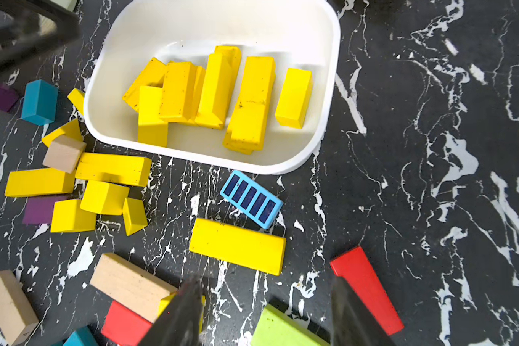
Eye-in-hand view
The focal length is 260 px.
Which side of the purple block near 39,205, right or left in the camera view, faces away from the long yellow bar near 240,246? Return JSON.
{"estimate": "left"}
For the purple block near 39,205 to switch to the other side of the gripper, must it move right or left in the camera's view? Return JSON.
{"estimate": "right"}
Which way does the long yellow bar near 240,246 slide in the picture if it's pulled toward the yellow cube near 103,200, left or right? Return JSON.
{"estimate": "left"}
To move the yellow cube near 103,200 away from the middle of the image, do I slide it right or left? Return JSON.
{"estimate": "left"}
